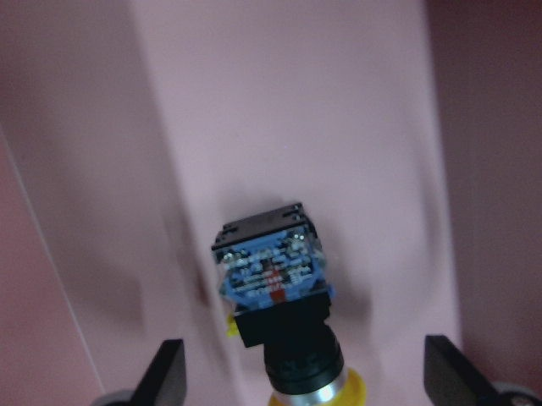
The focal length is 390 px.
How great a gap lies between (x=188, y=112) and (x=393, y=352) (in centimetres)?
12.9

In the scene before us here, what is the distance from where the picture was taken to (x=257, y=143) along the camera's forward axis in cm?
14.4

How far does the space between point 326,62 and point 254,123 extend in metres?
0.03

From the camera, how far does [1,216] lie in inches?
5.44

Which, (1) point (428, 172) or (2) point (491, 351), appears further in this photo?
(2) point (491, 351)

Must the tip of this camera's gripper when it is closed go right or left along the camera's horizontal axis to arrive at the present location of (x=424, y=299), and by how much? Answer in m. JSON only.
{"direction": "right", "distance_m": 0.050}

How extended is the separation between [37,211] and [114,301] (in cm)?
4.6

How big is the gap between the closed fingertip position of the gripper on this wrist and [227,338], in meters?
0.03

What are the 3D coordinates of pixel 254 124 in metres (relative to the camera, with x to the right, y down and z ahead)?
(-0.006, -0.029, 0.142)

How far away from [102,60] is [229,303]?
10.2 centimetres

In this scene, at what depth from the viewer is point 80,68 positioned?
0.447 feet

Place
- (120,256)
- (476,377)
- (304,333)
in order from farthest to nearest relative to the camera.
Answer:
(120,256) → (304,333) → (476,377)

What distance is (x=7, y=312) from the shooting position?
13.3 centimetres

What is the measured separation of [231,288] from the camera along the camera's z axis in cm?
13.0

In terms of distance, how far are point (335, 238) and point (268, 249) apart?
1.46 inches

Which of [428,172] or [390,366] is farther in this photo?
[390,366]

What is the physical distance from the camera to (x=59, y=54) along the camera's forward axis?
0.14 meters

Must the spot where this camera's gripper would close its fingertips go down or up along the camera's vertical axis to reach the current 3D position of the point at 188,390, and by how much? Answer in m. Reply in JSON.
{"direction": "down", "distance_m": 0.024}

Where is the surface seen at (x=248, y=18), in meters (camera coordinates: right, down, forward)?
(-0.008, -0.063, 0.133)

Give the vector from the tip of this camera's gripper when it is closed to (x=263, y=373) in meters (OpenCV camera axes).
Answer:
(-0.016, 0.016, 0.010)

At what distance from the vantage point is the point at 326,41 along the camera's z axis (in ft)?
0.44

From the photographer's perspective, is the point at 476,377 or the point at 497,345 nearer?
the point at 476,377

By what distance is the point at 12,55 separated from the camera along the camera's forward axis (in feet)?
0.44

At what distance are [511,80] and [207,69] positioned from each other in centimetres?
10.6

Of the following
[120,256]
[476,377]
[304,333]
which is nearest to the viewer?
[476,377]

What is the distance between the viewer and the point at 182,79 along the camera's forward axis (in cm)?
13.8

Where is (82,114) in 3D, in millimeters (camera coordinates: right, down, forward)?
(-68, -32, 140)
